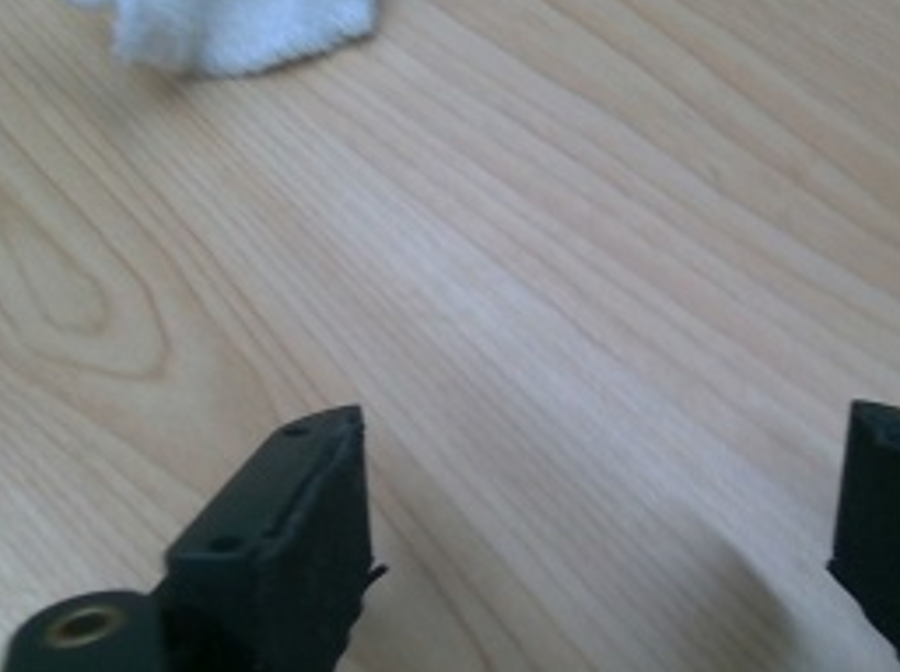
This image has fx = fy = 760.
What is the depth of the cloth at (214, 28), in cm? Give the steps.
Real size ≈ 5.0 cm
Edges: (113, 28), (372, 28)
Size in pixels = 372 − 113 = 259 px
Distance = focal length × real size / size in pixels = 760 × 5.0 / 259 = 14.7 cm
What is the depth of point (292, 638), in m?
0.067
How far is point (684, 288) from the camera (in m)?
0.140
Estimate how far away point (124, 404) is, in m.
0.120
